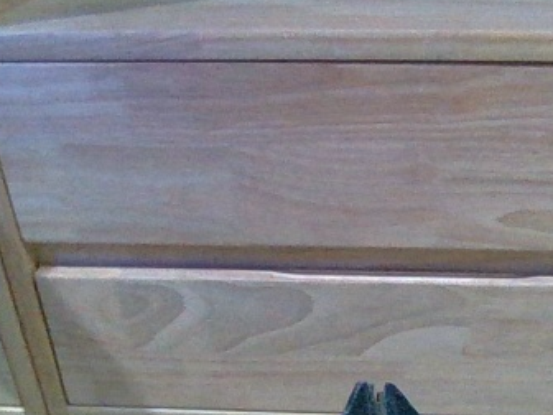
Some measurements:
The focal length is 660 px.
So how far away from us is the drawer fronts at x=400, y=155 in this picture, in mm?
430 mm or so.
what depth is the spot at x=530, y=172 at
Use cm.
42.6 cm from the camera.
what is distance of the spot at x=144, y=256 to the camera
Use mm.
About 505 mm from the camera.
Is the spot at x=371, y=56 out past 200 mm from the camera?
yes
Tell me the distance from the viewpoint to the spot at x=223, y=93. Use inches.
16.7 in, roughly.
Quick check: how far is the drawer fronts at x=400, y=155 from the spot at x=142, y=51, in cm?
Looks like 17.5 cm.
